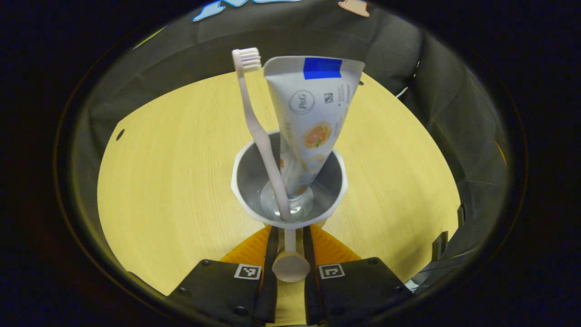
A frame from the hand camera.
Operator: How far does the camera sit from the spot at pixel <233, 136>?
a) 24.3 cm
b) 51.7 cm
c) 233.0 cm
d) 109.7 cm
Robot: a)
Operator: Is the spot at pixel <174, 119> more remote from the camera than the spot at pixel <322, 257>?
a) Yes
b) No
Robot: a)
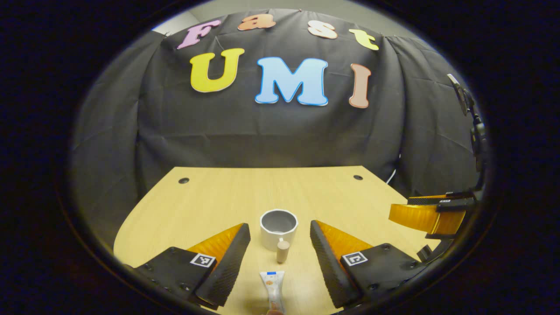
Operator: How far does the camera sit from the spot at pixel <208, 226>?
a) 32.6 cm
b) 122.2 cm
c) 63.1 cm
Robot: a)
Operator: Is the spot at pixel <386, 149> more remote from the camera than the spot at pixel <330, 235>?
a) No
b) Yes
Robot: b)
